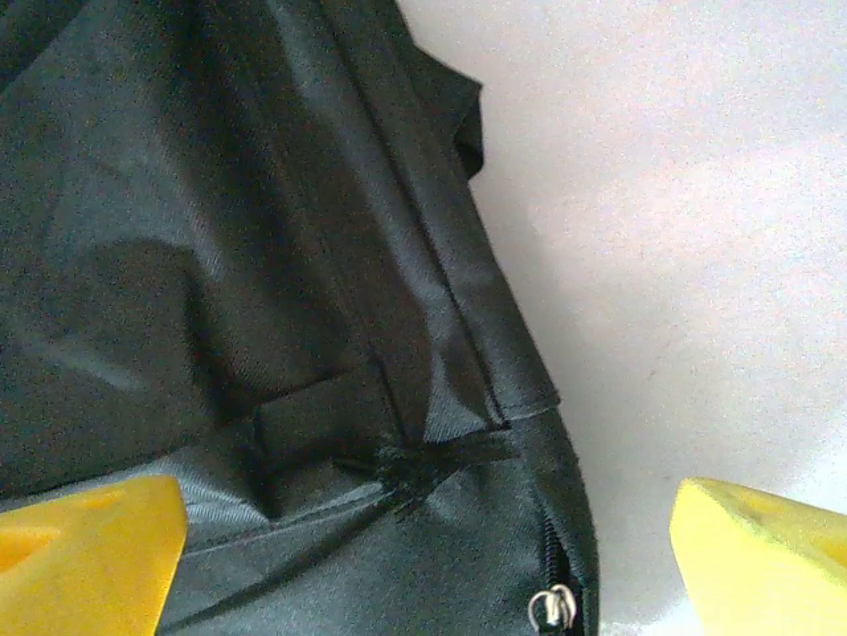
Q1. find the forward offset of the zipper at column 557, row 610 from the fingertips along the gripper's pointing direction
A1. I'd say 3.5 centimetres.

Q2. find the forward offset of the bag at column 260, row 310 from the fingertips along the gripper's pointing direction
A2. I'd say 8.9 centimetres.

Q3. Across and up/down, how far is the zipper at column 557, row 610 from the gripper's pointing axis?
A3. You'd move 4.1 centimetres right and 8.2 centimetres down.

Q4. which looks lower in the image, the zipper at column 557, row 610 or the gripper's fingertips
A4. In the image, the zipper at column 557, row 610 appears lower than the gripper's fingertips.

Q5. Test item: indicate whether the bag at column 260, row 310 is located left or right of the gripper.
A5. Pretty sure it's left.

